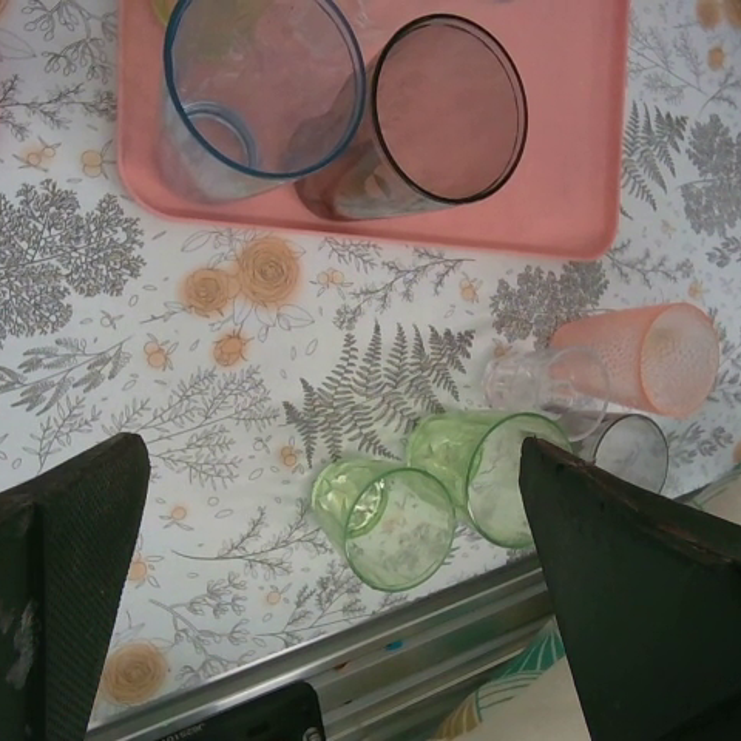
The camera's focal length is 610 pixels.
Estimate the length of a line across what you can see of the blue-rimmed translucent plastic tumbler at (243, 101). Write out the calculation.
Real size ≈ 8.1 cm
Edges: (165, 101), (362, 101)
Size in the image = 362 - 165 = 197 px
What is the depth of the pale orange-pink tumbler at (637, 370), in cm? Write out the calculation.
Real size ≈ 6.9 cm
Edges: (632, 309), (641, 409)
Size in the image = √((641 - 632)² + (409 - 309)²) = 100 px
Depth = focal length · real size / size in the image = 610 · 6.9 / 100 = 42.1 cm
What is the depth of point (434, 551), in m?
0.37
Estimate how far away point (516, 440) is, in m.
0.38
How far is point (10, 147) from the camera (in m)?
0.33
